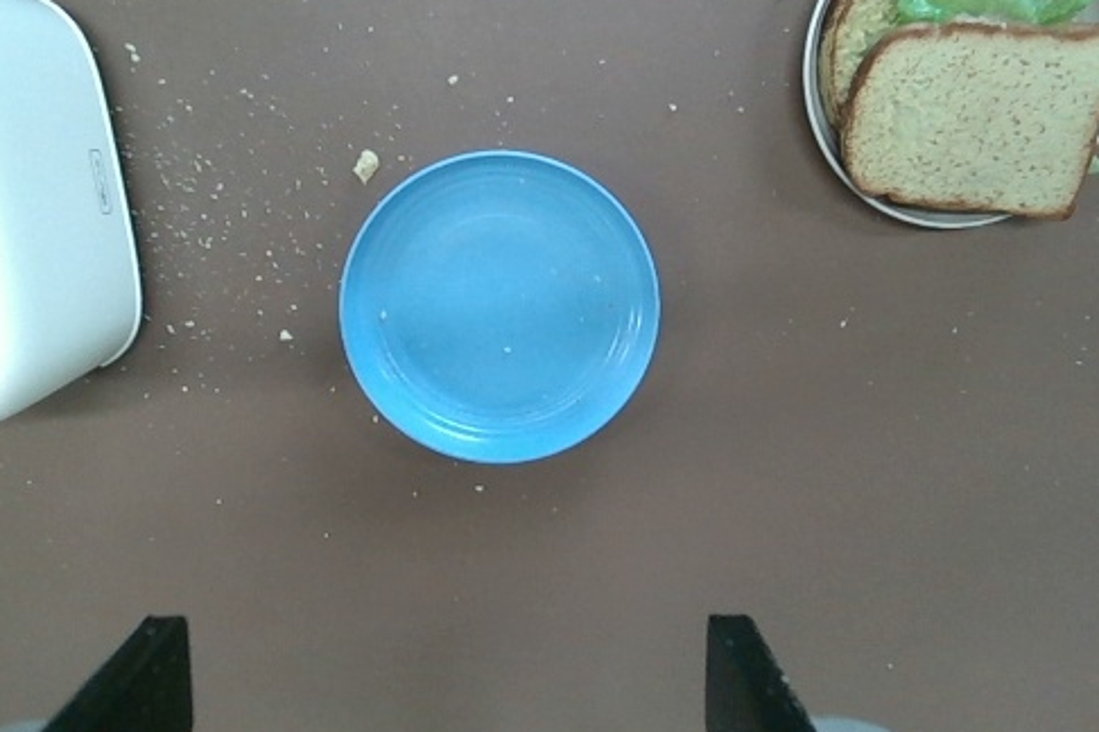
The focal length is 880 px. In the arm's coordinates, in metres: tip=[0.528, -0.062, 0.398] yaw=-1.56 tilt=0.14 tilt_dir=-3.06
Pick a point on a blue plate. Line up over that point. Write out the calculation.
Blue plate: pixel (503, 292)
Spot straight below the gripper: (484, 258)
Error right in the picture ≈ 0.012 m
Error up in the picture ≈ -0.023 m
Picture right, in the arm's axes = (cos(yaw), sin(yaw)) = (cos(-1.56), sin(-1.56)) = (0.011, -1.000)
Picture up, in the arm's axes = (-sin(yaw), cos(yaw)) = (1.000, 0.011)
Move = error right × picture right + error up × picture up = 0.012 × (0.011, -1.000) + (-0.023) × (1.000, 0.011) = (-0.023, -0.012) m
Goal = tip + move = (0.528, -0.062) + (-0.023, -0.012) = (0.505, -0.074) m
Length of the move = √((-0.023)² + (-0.012)²) = 0.026 m
Lined up before moving (within 0.02 m)? 0.026 ≥ 0.02, so no
